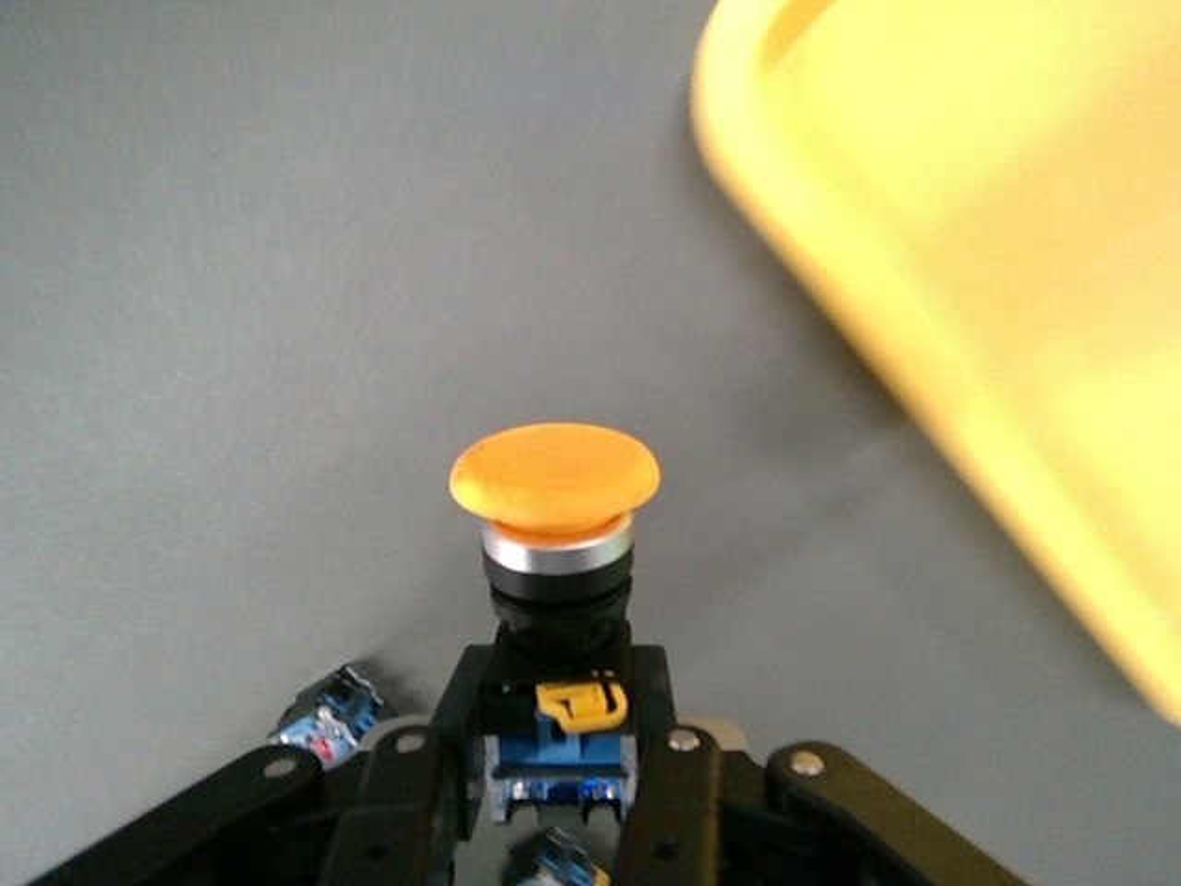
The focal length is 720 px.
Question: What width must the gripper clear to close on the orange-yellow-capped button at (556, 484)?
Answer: 3.8 centimetres

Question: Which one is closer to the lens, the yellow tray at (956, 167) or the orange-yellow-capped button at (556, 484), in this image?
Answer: The orange-yellow-capped button

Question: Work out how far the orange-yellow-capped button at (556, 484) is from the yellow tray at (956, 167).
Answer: 17.8 centimetres

